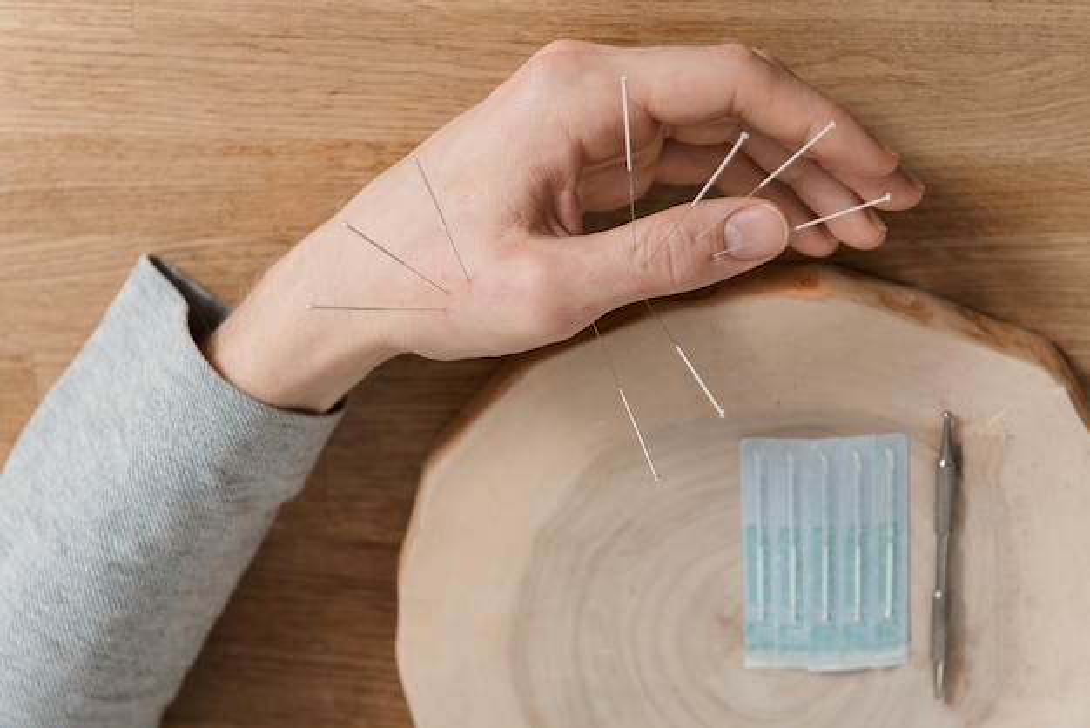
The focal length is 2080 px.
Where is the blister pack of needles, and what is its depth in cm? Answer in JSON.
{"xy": [826, 551], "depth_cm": 70.4}
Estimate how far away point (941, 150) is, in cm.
68.0
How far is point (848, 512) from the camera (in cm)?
70.1
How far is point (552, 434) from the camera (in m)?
0.701
